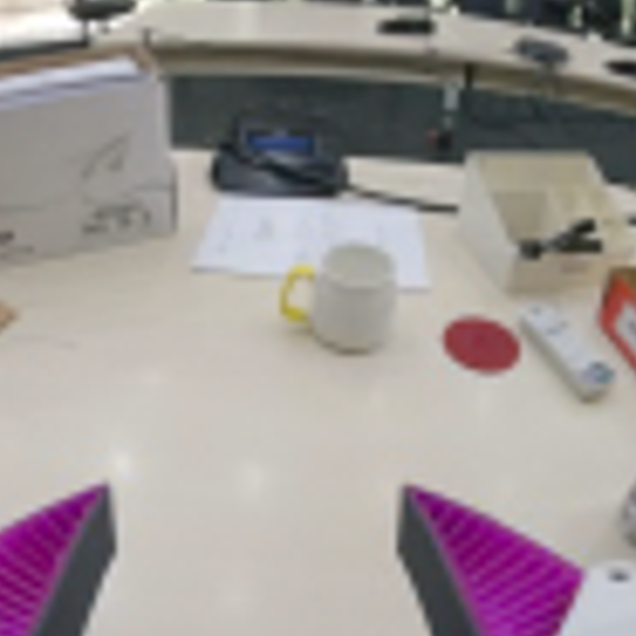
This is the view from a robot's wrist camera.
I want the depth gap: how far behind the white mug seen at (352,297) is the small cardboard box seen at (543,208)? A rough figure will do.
20 cm.
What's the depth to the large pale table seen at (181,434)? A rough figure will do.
52 cm.
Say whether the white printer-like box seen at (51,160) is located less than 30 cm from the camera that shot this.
No.
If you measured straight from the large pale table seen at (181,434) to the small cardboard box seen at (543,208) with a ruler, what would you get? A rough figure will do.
57 cm.
